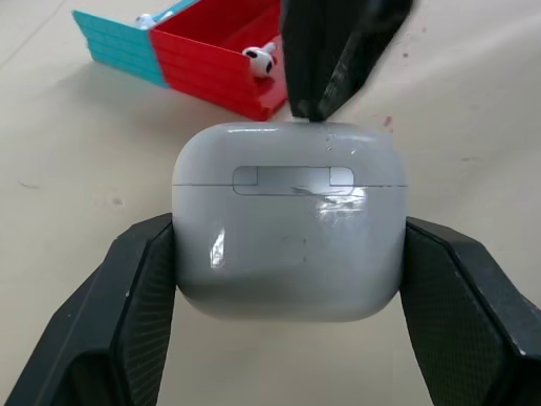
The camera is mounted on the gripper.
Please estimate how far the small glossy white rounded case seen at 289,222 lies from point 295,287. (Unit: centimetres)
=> around 1.3 centimetres
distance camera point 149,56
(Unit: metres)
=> around 0.262 metres
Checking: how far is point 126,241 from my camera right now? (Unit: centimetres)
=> around 8.1 centimetres
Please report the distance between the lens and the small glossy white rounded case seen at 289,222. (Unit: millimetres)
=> around 85 millimetres
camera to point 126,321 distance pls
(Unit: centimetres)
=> around 6.1 centimetres
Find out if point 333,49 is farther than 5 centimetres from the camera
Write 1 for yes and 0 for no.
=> 1
